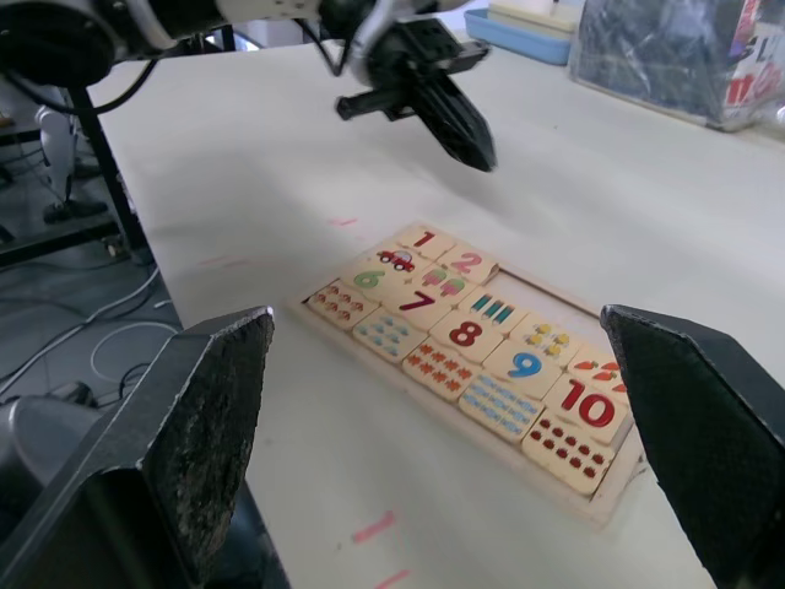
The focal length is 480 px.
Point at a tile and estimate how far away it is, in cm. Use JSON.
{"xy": [456, 330], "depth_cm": 27.4}
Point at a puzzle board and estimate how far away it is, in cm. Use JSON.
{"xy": [508, 358], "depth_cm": 25.8}
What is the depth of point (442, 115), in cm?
31.4
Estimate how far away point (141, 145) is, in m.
0.458
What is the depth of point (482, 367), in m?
0.255
